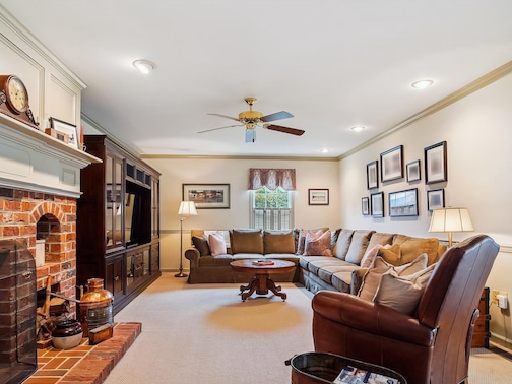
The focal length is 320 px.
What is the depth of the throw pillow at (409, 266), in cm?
208.4
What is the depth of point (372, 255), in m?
3.88
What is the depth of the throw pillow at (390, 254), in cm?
349.2
